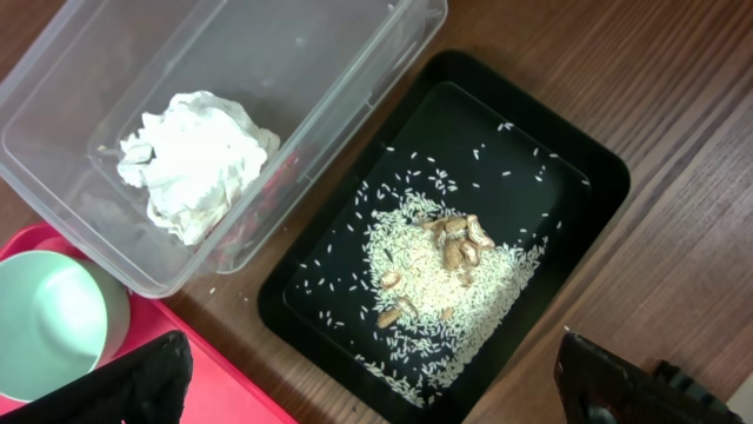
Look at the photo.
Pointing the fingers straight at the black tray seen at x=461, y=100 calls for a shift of 7.6 cm right and 2.0 cm up.
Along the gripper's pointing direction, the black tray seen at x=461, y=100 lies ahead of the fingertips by 27.6 cm.
